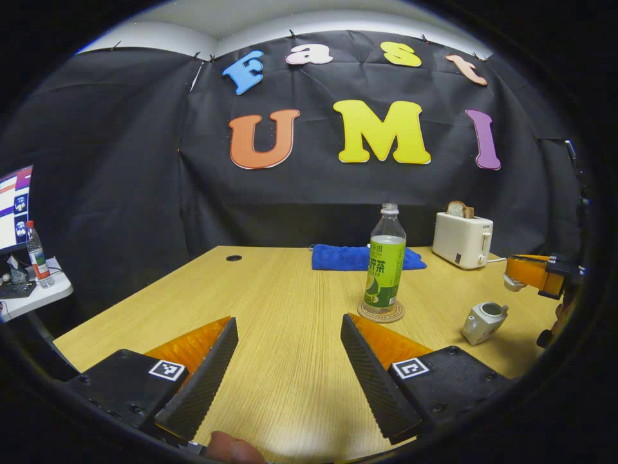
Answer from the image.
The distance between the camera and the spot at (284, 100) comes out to sixty-seven centimetres.
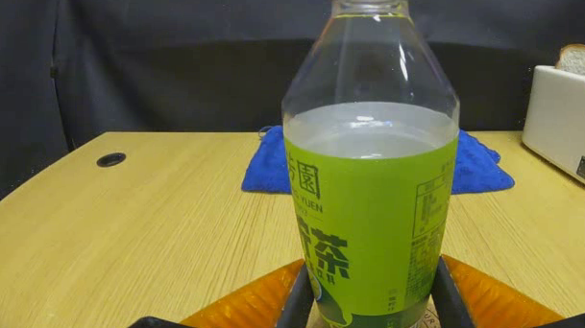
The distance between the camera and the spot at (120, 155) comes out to forty-seven centimetres.
